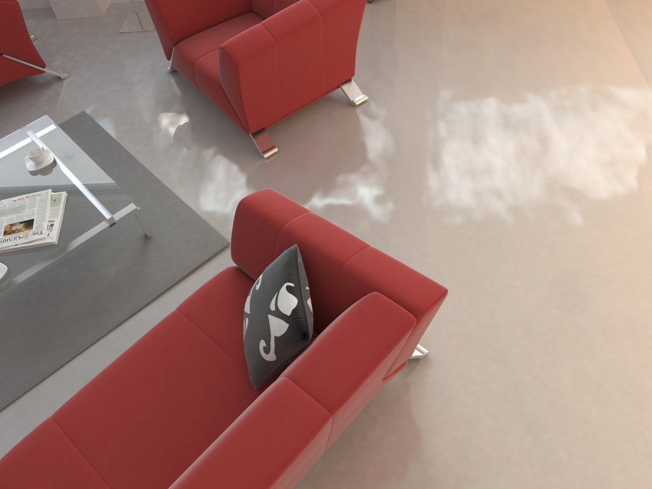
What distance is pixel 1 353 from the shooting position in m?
2.72

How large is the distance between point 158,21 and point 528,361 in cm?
294

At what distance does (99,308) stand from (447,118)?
229 centimetres

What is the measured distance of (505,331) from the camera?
2.56 meters

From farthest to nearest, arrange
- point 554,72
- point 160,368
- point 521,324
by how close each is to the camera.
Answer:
point 554,72 → point 521,324 → point 160,368

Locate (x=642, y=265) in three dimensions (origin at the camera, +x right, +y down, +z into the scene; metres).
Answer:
(1.52, 0.10, 2.71)

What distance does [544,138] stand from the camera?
10.8 ft

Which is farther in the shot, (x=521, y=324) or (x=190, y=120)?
(x=190, y=120)

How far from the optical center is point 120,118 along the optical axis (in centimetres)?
380

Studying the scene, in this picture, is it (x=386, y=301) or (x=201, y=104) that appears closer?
(x=386, y=301)

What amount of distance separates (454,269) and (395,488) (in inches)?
42.9

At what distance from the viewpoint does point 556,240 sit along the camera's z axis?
9.33 ft

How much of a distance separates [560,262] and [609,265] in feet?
0.74

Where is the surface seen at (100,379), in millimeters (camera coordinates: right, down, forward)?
(-859, 514, 2154)

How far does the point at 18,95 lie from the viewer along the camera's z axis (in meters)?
4.07

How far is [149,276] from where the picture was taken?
115 inches

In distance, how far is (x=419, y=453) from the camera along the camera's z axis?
2.26m

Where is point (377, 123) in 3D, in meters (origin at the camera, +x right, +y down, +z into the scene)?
(0.32, -0.75, 3.52)

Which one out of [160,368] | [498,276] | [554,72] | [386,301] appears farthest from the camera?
[554,72]

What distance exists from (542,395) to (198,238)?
186cm

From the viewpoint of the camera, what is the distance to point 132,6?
15.5 ft

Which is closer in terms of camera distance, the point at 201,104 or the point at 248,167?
the point at 248,167

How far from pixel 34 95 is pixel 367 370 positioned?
139 inches
